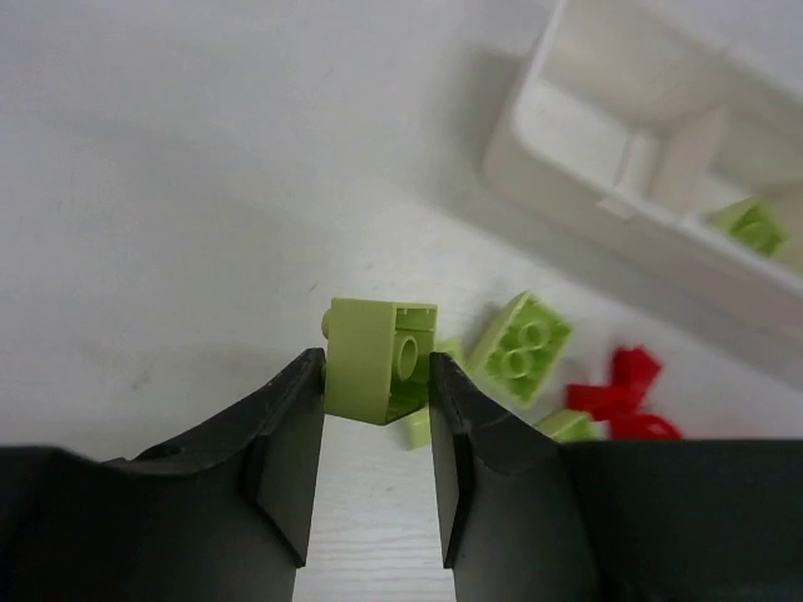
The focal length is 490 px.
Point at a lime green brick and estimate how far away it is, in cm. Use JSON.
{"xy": [380, 339], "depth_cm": 13.4}
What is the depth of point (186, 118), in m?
0.227
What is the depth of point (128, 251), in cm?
21.5
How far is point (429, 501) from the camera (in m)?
0.237
